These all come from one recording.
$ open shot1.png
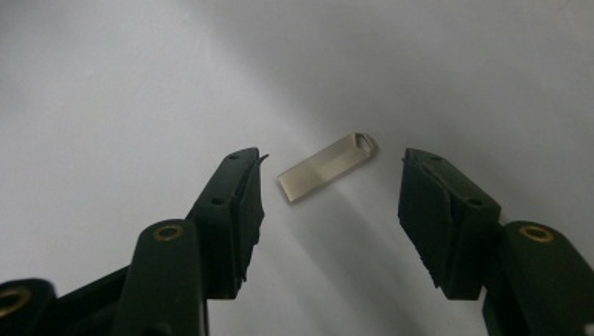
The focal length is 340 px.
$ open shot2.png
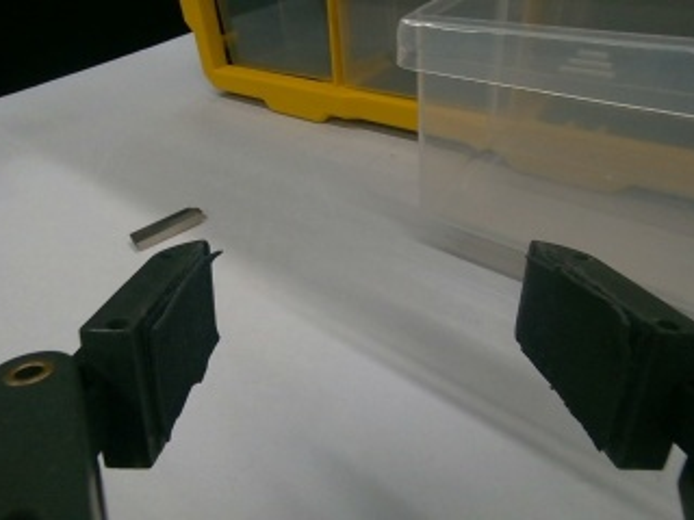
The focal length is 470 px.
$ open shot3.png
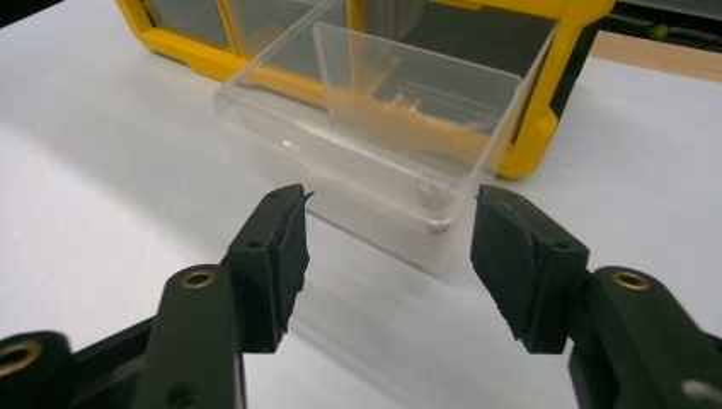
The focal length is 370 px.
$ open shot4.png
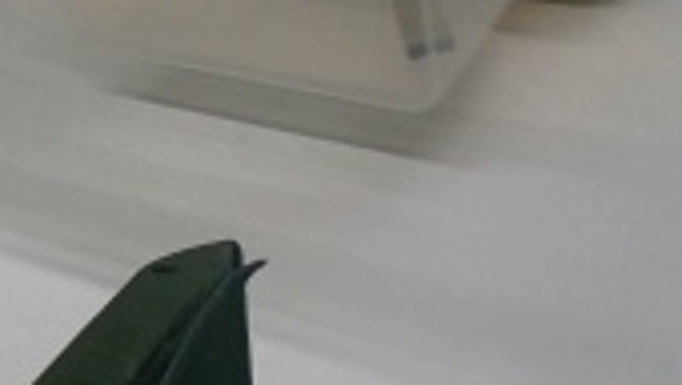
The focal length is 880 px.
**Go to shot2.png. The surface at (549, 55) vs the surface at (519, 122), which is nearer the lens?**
The surface at (549, 55)

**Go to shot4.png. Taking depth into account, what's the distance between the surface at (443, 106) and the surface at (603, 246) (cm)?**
~7.1 cm

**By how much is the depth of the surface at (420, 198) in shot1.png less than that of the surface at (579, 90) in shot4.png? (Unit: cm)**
15.5 cm

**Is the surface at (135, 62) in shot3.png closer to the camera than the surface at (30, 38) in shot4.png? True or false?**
False

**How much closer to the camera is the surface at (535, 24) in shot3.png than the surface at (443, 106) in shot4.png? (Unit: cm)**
5.8 cm

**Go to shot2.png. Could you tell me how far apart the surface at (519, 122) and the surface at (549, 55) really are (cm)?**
~2.8 cm

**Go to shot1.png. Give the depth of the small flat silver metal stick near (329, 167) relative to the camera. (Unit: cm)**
~13.1 cm

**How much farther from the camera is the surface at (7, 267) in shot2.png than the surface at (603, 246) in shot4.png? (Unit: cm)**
3.3 cm

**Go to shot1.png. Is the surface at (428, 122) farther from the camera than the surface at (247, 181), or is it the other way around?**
The surface at (428, 122)

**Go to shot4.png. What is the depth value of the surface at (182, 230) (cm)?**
~22.5 cm

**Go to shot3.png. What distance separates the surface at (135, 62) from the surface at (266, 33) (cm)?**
~17.7 cm

